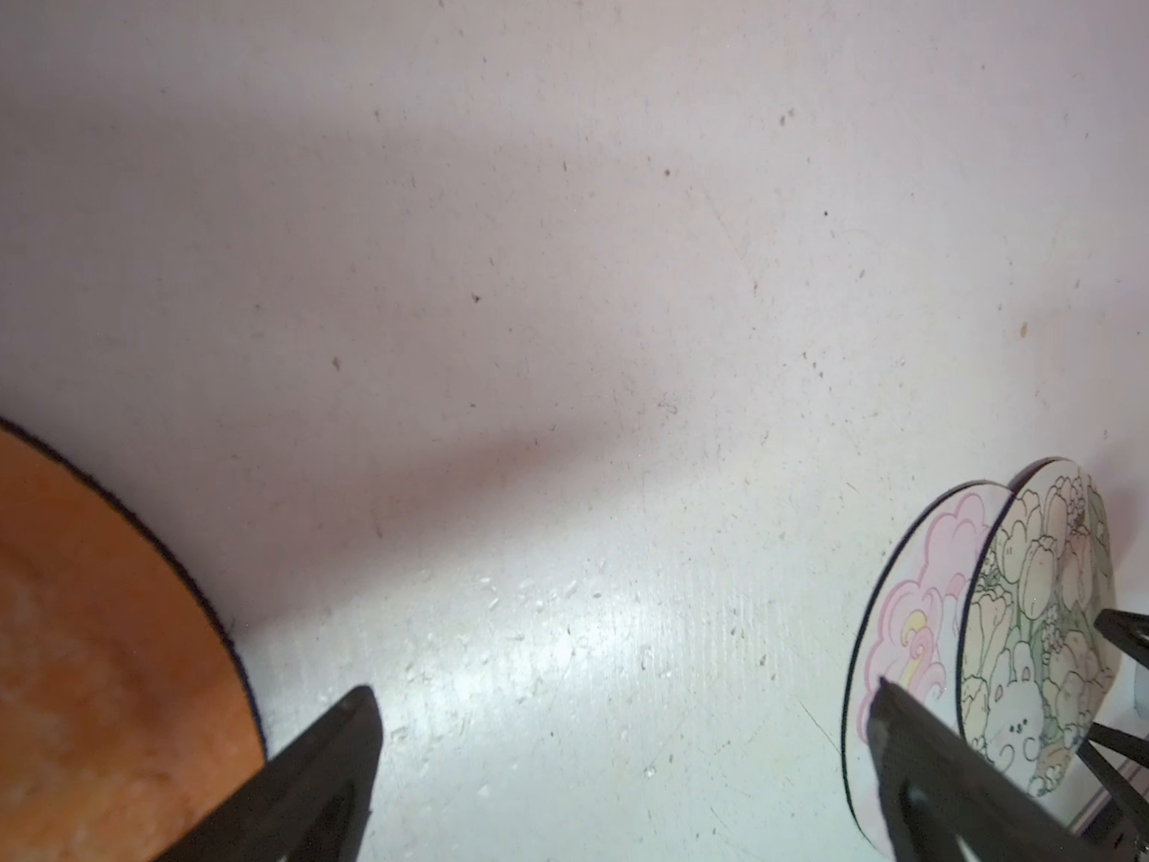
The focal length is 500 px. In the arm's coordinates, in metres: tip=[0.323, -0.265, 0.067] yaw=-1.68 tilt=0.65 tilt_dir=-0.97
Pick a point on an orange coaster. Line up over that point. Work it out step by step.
Orange coaster: at (83, 722)
Where the gripper would land: (527, 618)
Gap right in the picture ≈ -0.089 m
Gap up in the picture ≈ 0.000 m
Picture right, in the arm's axes = (cos(yaw), sin(yaw)) = (cos(-1.68), sin(-1.68)) = (-0.109, -0.994)
Picture up, in the arm's axes = (-sin(yaw), cos(yaw)) = (0.994, -0.109)
Move = gap right × picture right + gap up × picture up = -0.089 × (-0.109, -0.994) + 0.000 × (0.994, -0.109) = (0.010, 0.088) m
Goal = tip + move = (0.323, -0.265) + (0.010, 0.088) = (0.333, -0.177) m
Length of the move = √(0.010² + 0.088²) = 0.089 m
Lined up to begin with (within 0.02 m)? 0.089 ≥ 0.02, so no
